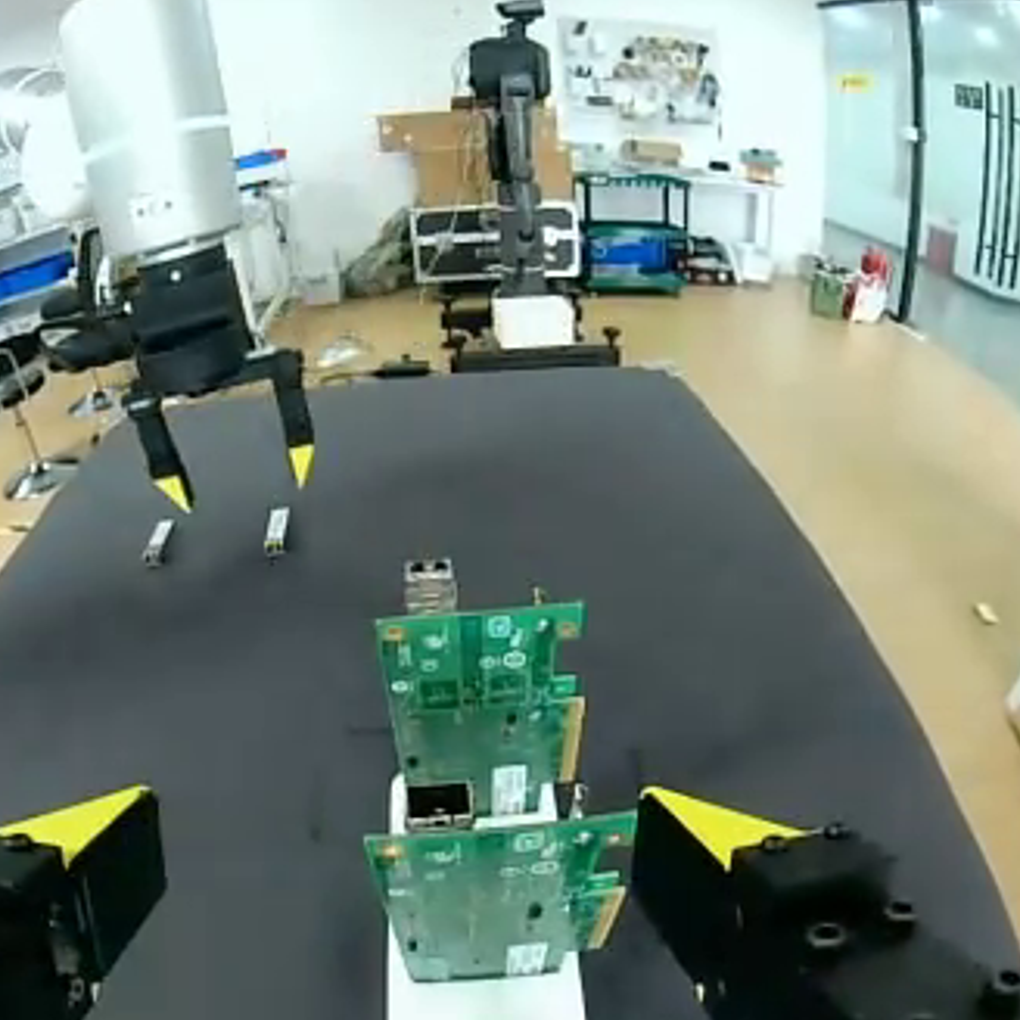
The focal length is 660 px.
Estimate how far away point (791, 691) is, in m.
0.33
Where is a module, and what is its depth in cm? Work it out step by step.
Pixel: (480, 701)
Edge pixels: (394, 722), (580, 707)
Apparent span = sqrt((580 - 394)**2 + (722 - 707)**2) = 187 px
Physical span ~ 6.6 cm
Distance = focal length * physical span / apparent span = 660 * 6.6 / 187 = 23.3 cm
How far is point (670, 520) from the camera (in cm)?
47.5
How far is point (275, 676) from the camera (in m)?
0.39
